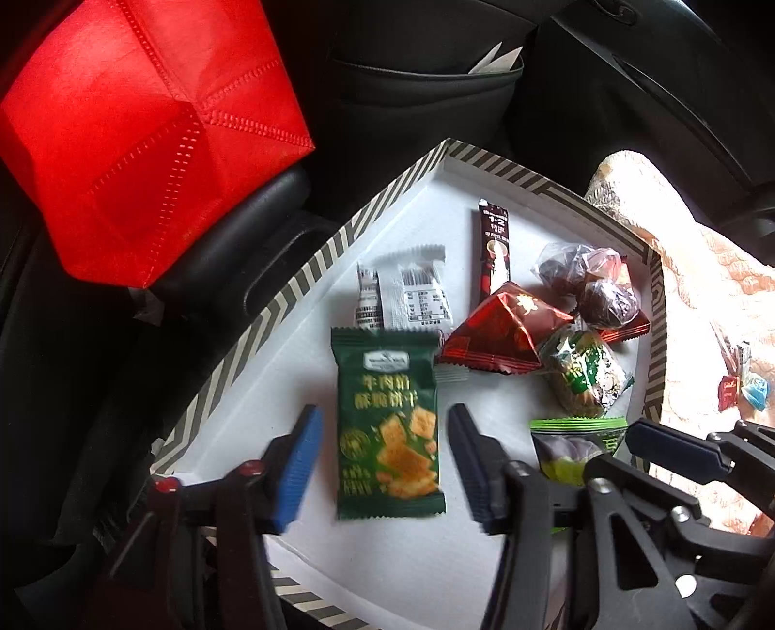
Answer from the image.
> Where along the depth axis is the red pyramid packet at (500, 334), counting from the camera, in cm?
Approx. 13.2 centimetres
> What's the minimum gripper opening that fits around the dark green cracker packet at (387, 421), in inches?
Approx. 1.8 inches
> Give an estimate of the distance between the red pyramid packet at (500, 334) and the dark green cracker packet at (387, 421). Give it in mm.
Approx. 66 millimetres
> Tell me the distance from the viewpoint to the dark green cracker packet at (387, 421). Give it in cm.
Approx. 12.9 centimetres
